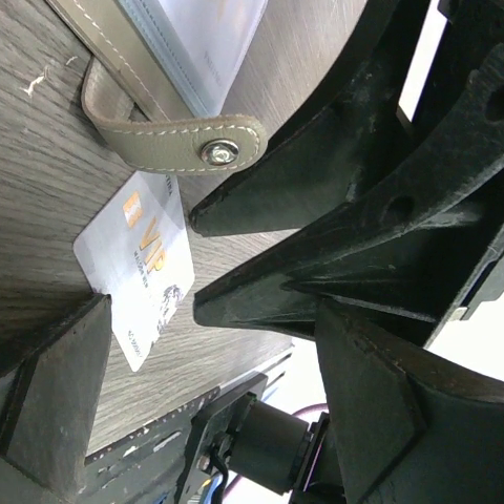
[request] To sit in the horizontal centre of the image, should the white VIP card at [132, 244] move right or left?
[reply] Right.
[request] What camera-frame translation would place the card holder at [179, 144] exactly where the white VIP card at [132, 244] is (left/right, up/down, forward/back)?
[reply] Left 0.020 m, down 0.023 m, forward 0.047 m.
